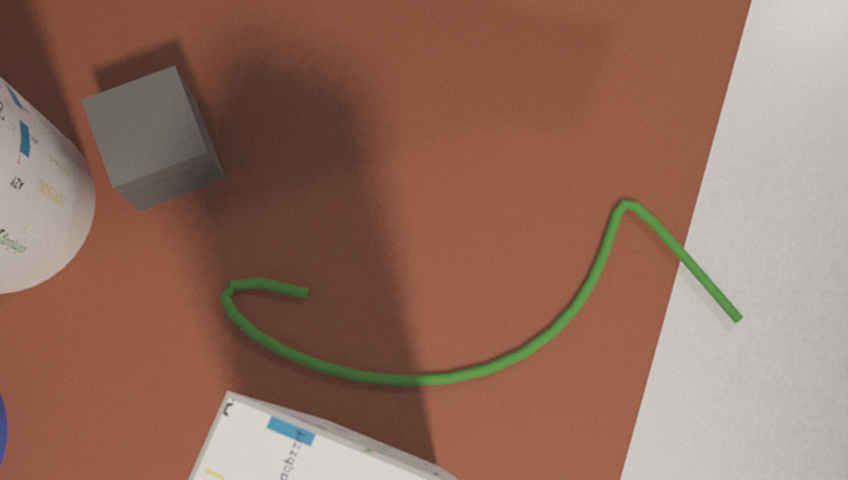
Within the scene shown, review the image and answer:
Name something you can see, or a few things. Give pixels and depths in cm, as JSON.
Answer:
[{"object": "cube", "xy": [153, 139], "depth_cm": 29.5}]

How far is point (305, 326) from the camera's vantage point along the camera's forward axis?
315 millimetres

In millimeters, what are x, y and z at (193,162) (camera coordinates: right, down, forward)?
(-73, -25, 299)

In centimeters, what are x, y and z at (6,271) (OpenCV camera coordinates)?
(-12.9, 1.0, 29.2)

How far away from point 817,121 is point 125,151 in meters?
0.237

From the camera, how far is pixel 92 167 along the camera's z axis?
1.067 feet

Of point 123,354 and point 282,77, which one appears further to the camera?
point 282,77

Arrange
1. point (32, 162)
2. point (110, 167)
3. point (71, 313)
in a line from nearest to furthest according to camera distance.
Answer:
point (32, 162)
point (110, 167)
point (71, 313)

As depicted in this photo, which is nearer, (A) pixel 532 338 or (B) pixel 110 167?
(B) pixel 110 167

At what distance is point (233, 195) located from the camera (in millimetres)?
324

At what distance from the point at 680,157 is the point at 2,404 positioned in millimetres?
242

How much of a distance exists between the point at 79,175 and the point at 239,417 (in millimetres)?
203

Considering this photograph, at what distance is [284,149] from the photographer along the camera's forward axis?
1.076 feet

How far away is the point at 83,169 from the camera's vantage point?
315mm

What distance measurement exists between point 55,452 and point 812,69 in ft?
0.957

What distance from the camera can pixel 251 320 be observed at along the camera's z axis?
1.035 feet

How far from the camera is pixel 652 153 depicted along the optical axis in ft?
1.086

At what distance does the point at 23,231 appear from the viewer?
0.277 meters
